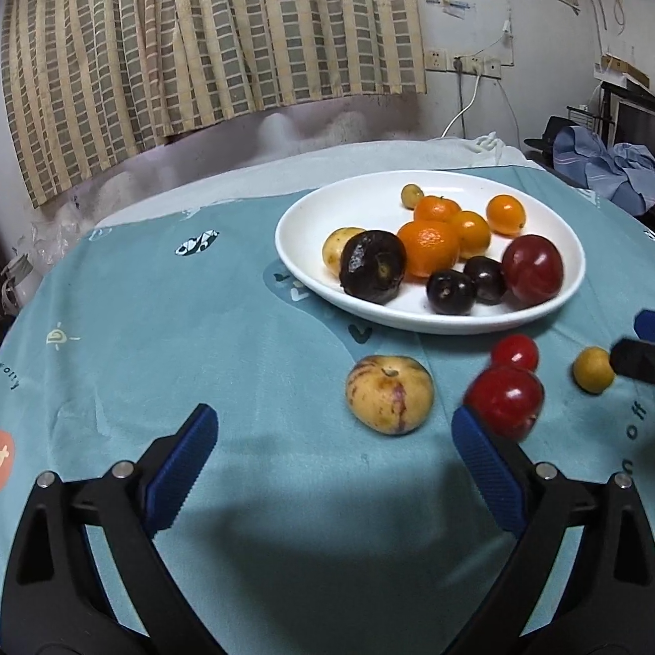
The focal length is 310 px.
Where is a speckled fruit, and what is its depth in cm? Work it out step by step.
Pixel: (388, 390)
Edges: (345, 395), (433, 395)
Size in the image = 433 - 345 = 88 px
Real size: about 3.9 cm
Distance = focal length * real size / size in the image = 310 * 3.9 / 88 = 13.7 cm
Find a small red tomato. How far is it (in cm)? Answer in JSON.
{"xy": [505, 396], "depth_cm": 11.4}
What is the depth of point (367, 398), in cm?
12.8
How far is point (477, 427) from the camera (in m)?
0.090
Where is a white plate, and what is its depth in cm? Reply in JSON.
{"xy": [365, 201], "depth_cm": 31.1}
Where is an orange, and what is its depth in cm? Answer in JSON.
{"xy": [430, 242], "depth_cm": 18.9}
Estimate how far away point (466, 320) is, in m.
0.140
